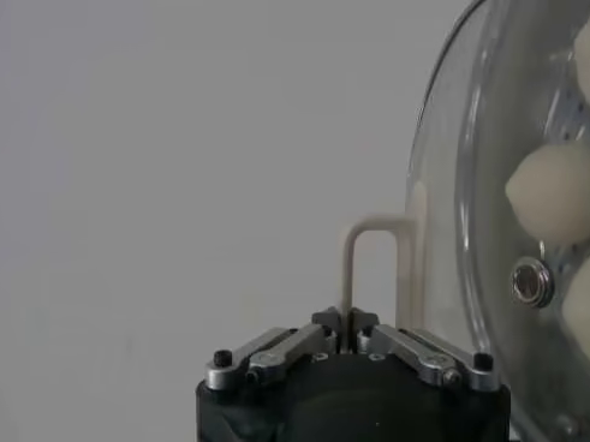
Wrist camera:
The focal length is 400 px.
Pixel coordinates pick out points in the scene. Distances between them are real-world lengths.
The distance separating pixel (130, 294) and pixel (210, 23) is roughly 40.1 centimetres.
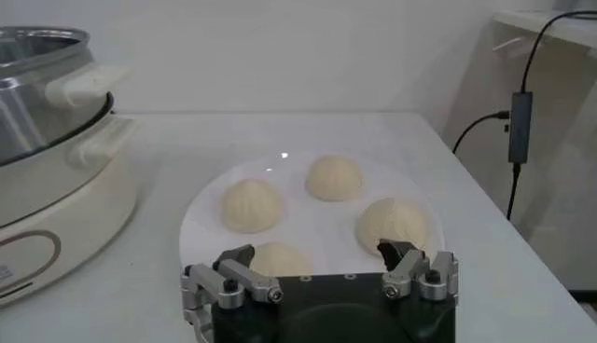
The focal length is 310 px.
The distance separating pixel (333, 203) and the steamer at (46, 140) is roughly 33.1 centimetres.
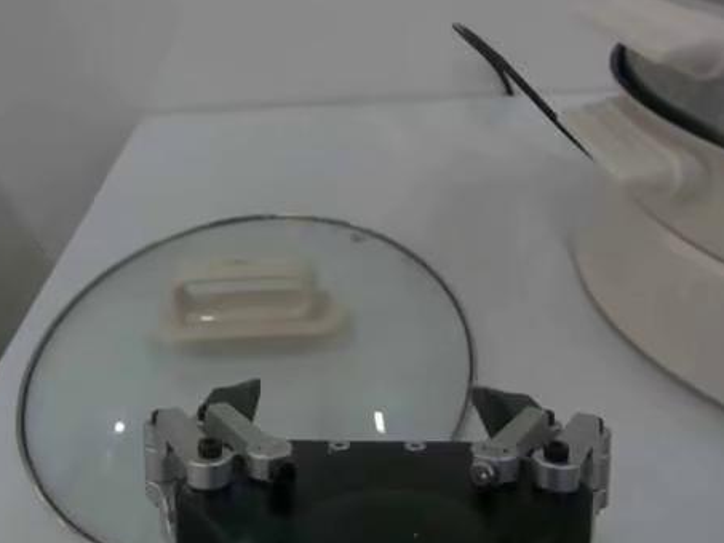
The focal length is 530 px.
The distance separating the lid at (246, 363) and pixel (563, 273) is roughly 23.1 centimetres.
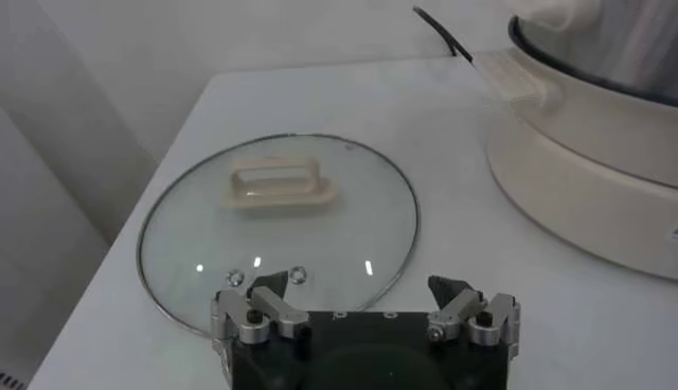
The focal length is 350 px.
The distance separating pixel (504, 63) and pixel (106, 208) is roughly 87.3 centimetres.
